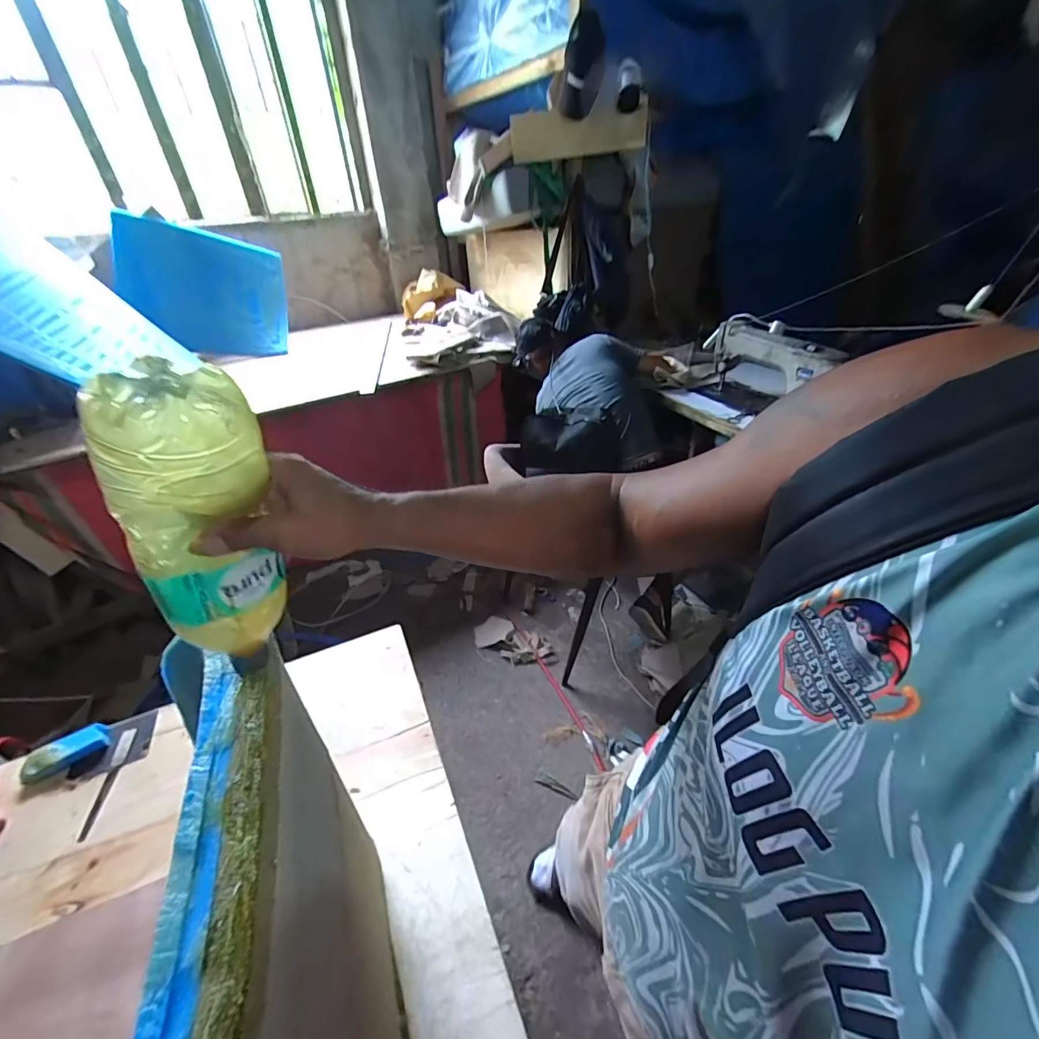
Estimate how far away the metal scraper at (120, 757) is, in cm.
89.2
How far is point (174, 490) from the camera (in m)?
0.283
